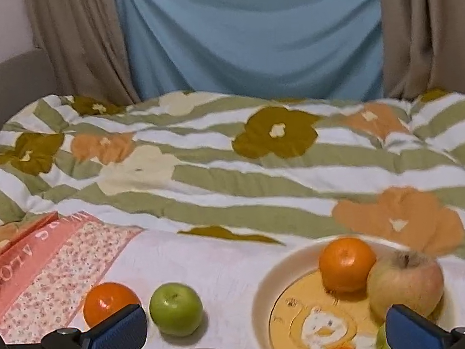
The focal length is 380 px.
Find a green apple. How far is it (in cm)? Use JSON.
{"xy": [175, 305], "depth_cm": 33.8}
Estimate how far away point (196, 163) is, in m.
0.998
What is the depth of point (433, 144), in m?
1.024
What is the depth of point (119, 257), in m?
0.465
